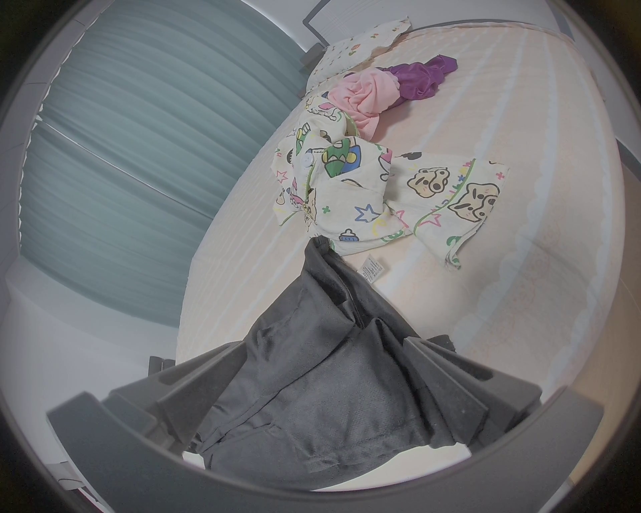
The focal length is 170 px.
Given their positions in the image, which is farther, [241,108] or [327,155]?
[241,108]

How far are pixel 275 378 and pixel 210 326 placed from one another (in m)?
0.353

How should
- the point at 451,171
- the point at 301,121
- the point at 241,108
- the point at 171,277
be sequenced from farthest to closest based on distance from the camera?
1. the point at 171,277
2. the point at 241,108
3. the point at 301,121
4. the point at 451,171

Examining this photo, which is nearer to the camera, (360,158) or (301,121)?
(360,158)

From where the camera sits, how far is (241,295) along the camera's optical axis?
342mm

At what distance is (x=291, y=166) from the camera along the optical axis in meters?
0.292

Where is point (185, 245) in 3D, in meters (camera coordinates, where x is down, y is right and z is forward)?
(-0.111, -1.311, 1.428)

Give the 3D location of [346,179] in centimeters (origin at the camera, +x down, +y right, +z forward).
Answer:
(-7.2, 2.5, 15.2)

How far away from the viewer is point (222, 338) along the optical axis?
1.106ft

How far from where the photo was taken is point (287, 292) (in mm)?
219

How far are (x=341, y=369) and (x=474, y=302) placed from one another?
116 mm

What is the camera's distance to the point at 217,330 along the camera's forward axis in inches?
14.52

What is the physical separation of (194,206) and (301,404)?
1.692 m

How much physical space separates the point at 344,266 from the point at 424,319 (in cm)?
9.1

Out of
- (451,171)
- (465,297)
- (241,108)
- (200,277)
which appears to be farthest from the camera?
(241,108)

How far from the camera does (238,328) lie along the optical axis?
0.303 meters

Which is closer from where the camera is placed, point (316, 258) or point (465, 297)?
point (465, 297)

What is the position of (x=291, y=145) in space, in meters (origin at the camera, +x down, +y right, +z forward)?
(-0.212, -0.055, 0.294)

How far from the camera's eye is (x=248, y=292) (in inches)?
12.72

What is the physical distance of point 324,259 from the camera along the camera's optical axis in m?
0.189

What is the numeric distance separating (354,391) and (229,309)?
345 mm

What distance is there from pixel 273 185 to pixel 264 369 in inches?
18.11

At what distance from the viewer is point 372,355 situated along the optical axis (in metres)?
0.116
